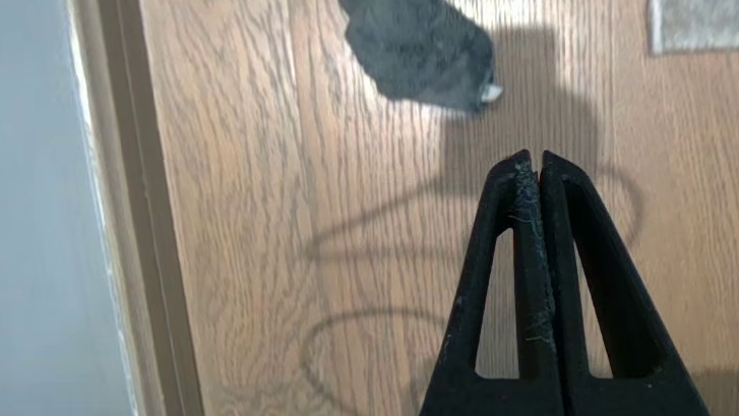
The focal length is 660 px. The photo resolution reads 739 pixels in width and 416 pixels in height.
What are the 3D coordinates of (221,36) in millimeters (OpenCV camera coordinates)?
(-113, -135, 548)

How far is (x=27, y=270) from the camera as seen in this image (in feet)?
1.453

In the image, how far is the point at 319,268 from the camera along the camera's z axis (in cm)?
58.1

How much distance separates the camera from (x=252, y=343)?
60.5 centimetres

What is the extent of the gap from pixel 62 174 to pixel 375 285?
24.6 centimetres

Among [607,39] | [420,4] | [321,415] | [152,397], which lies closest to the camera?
[420,4]

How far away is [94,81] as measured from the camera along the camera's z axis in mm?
502

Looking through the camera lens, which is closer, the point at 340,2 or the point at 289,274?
the point at 340,2

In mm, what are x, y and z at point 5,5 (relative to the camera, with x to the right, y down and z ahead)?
(-211, -120, 431)

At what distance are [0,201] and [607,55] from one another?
0.423 metres

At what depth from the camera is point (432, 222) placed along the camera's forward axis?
1.827 ft

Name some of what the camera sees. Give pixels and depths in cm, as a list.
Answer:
- crumpled grey cloth (407, 34): 45.2 cm

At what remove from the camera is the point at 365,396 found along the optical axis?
601 millimetres

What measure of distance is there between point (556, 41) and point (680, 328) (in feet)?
0.878

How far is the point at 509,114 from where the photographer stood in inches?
20.74

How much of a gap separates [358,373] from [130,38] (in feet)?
1.077

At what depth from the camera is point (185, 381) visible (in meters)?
0.597

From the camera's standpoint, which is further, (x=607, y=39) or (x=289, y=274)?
(x=289, y=274)
